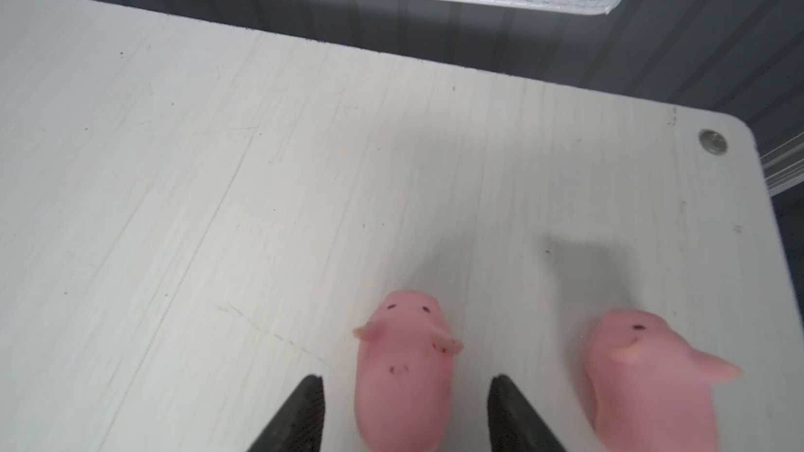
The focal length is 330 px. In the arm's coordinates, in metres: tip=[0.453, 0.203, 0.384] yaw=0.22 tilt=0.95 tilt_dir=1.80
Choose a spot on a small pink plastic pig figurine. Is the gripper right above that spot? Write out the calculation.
Small pink plastic pig figurine: pixel (409, 348)
Going straight down, the gripper lands at: (403, 392)
Offset right in the image: about 0.002 m
Offset up in the image: about 0.011 m
Image right, in the arm's axes = (cos(yaw), sin(yaw)) = (cos(0.22), sin(0.22)) = (0.976, 0.218)
Image up, in the arm's axes = (-sin(yaw), cos(yaw)) = (-0.218, 0.976)
Move = offset right * image right + offset up * image up = 0.002 * (0.976, 0.218) + 0.011 * (-0.218, 0.976) = (0.000, 0.011) m
Target = tip + move = (0.453, 0.203) + (0.000, 0.011) = (0.453, 0.214) m
Distance to move = sqrt(0.000^2 + 0.011^2) = 0.011 m
Lined up (within 0.02 m)? 0.011 < 0.02, so yes
